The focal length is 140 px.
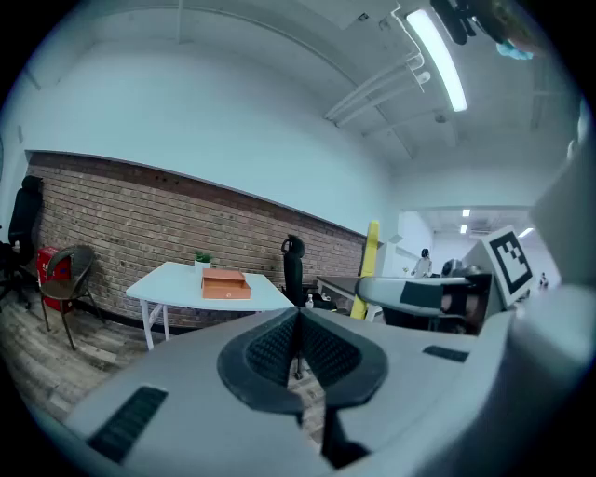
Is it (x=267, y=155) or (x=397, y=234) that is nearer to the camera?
(x=267, y=155)

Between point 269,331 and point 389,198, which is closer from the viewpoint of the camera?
point 269,331

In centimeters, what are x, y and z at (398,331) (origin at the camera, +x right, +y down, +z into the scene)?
(5.6, 5.3, 6.1)

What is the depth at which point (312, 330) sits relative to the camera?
8.7 cm

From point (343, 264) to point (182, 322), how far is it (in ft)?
7.021

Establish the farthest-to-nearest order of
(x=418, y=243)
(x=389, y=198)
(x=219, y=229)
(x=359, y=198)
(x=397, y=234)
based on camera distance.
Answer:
(x=418, y=243)
(x=389, y=198)
(x=397, y=234)
(x=359, y=198)
(x=219, y=229)

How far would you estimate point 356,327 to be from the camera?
0.239ft

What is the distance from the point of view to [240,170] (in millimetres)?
1115

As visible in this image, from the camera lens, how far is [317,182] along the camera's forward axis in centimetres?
155.7

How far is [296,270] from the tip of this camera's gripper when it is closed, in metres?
0.891

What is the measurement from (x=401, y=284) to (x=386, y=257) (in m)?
2.878

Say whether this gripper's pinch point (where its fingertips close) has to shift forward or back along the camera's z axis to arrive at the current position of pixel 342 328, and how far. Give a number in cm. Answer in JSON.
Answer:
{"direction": "back", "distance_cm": 3.7}

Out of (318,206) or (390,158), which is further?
(390,158)

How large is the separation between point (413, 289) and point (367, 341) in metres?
0.073

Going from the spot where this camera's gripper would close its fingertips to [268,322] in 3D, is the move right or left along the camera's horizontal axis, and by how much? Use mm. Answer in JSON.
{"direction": "left", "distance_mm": 27}

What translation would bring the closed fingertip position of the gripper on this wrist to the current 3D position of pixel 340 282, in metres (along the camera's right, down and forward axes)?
(0.502, 0.498, 1.529)

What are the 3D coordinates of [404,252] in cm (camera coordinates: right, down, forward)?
(272.9, 39.2, 312.3)

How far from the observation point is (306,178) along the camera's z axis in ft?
4.856

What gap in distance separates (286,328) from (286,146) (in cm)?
161.0

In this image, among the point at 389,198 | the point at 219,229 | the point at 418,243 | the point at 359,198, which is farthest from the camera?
the point at 418,243

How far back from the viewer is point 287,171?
4.440 ft

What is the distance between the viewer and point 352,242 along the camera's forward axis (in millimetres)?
2163

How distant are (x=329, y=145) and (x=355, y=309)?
6.594ft

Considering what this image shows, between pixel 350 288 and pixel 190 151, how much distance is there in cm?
198.7

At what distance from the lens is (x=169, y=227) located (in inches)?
37.23

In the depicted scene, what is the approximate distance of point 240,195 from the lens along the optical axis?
1.256 meters

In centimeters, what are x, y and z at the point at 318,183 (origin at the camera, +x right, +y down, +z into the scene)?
(22.5, -62.4, 156.2)
